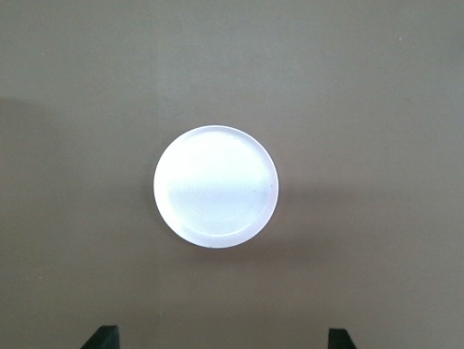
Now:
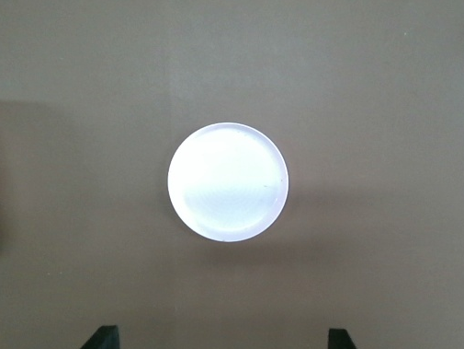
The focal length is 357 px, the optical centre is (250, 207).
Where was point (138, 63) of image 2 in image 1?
[124, 62]
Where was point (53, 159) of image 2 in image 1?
[34, 159]
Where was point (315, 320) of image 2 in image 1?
[303, 328]
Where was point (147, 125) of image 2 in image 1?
[133, 126]
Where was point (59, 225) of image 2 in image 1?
[39, 227]
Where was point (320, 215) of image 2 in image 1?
[310, 222]
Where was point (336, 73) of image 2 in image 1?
[329, 76]
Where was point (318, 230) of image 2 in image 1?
[308, 237]
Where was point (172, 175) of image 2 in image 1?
[158, 178]
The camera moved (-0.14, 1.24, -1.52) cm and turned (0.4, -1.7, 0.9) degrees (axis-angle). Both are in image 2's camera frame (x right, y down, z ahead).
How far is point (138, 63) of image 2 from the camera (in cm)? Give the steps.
Same point in image 1: (124, 62)
Lens distortion: small
Corrected for the turn = (124, 62) rotated by (-0.4, 1.7, -0.9) degrees = (134, 68)
Shift in y = 68 - 63 = 5 px, too small to triangulate
Depth by eye: about 52.4 cm
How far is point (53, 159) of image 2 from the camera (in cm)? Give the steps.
Same point in image 1: (34, 159)
Lens distortion: small
Corrected for the turn = (34, 159) rotated by (-0.4, 1.7, -0.9) degrees = (48, 166)
Shift in y = 166 - 159 = 7 px, too small to triangulate
Depth by eye: about 55.5 cm
